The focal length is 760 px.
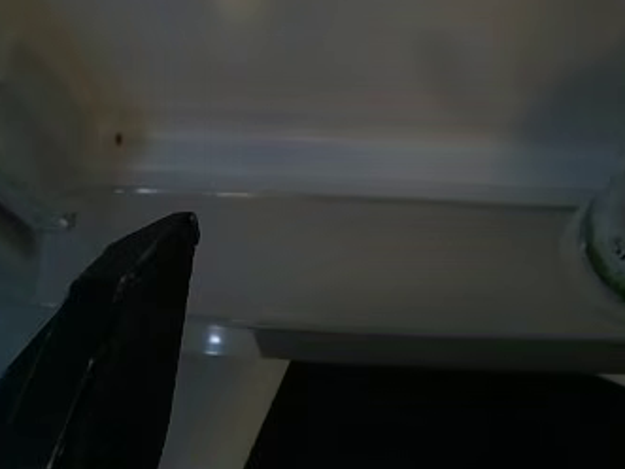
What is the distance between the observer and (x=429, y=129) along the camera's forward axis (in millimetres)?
377

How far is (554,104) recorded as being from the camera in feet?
1.14

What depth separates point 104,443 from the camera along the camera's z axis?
0.257ft

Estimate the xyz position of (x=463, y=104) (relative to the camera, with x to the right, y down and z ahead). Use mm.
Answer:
(74, -63, 357)

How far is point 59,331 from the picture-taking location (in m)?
0.08

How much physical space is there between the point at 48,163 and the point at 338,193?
0.484 ft

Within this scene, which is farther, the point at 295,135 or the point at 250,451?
the point at 250,451

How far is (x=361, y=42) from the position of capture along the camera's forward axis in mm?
316

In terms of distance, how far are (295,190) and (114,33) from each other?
116 mm

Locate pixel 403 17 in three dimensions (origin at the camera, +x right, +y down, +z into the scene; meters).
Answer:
(0.037, -0.087, 0.294)

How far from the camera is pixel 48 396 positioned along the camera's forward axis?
0.07 metres

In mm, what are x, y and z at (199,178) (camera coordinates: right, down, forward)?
(-58, -30, 396)

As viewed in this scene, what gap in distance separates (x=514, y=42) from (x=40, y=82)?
22.2 centimetres

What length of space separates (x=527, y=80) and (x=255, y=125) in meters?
0.14

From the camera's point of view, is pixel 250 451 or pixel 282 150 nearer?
pixel 282 150

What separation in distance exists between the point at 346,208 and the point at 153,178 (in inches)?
4.08

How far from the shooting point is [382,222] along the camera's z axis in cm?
37.5

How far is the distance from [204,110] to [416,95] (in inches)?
4.33

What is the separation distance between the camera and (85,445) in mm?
74

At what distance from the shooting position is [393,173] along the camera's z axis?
0.37 m
